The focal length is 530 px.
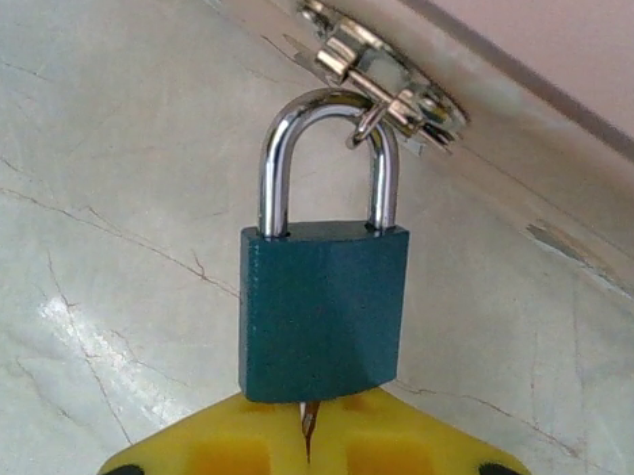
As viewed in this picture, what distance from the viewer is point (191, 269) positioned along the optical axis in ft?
0.450

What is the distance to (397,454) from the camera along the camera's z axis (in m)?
0.074

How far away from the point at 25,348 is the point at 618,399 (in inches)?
5.87

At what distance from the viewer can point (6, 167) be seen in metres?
0.145

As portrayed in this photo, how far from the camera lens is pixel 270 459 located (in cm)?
6.9

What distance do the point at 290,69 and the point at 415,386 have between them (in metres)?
0.083

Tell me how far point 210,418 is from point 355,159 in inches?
2.91

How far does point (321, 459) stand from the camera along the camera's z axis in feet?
0.220

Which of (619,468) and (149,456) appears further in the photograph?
(619,468)

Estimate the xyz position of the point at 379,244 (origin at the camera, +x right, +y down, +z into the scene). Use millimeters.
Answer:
(9, 1, 76)

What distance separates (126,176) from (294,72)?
52 millimetres

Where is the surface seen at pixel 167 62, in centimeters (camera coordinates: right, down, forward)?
(-4.0, -4.6, 13.7)

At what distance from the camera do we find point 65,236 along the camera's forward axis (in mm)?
142

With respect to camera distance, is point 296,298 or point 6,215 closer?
point 296,298

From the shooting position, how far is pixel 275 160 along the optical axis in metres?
0.071

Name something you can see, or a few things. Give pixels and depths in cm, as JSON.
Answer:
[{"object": "key", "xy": [306, 424], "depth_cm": 7.7}, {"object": "padlock", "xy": [323, 314], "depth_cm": 7.6}]

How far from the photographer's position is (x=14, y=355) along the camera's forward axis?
14.5cm

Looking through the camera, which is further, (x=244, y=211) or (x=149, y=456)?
(x=244, y=211)
